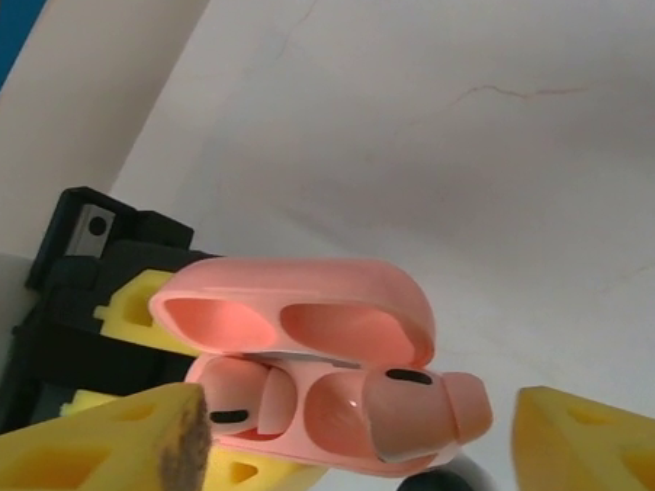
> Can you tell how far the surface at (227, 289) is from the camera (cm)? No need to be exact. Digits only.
11
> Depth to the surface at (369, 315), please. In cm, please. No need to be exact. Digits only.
11
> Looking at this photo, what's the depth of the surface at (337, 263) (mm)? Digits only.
102
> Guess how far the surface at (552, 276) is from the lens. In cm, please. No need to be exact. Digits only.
29
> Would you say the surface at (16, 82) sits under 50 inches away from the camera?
yes
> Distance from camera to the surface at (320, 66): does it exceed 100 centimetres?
no
